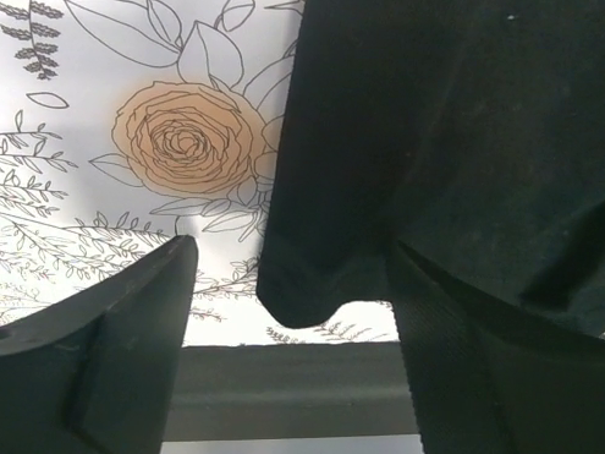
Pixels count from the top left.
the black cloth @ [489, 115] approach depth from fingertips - 0.01 metres
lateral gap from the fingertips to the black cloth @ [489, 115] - right 0.05 metres
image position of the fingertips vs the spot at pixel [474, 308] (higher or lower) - higher
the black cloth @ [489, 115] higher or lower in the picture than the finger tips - higher
